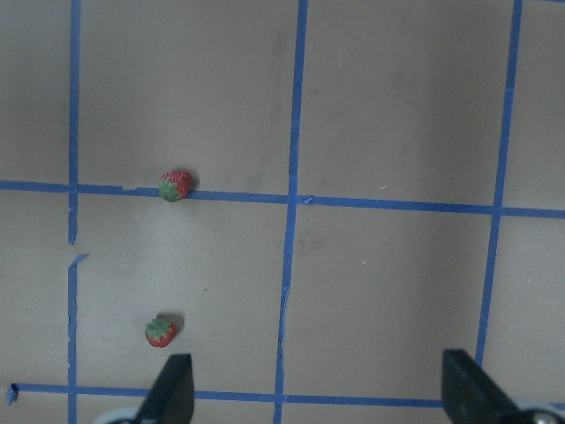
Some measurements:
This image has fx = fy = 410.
| sensor-to-spot at pixel [478, 98] distance (cm) | 45.5 |
| estimated depth of the spot at pixel [140, 32] (cm) | 43.7 |
| Euclidean distance the spot at pixel [140, 32] to the spot at pixel [37, 158] (cm) | 17.8 |
